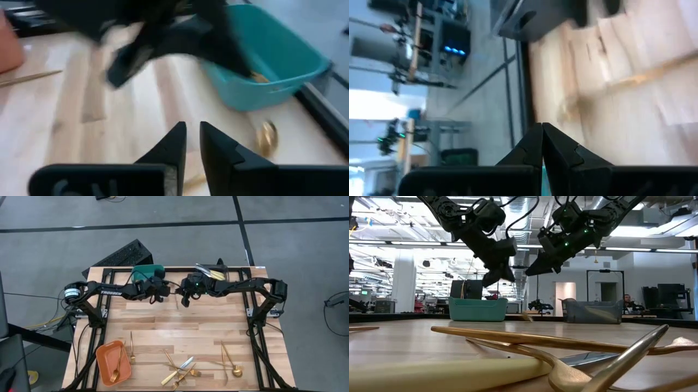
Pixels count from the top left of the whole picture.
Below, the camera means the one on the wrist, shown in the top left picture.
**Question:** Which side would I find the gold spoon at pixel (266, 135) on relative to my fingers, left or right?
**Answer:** right

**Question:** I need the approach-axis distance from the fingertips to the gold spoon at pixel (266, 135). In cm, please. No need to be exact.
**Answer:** 13 centimeters

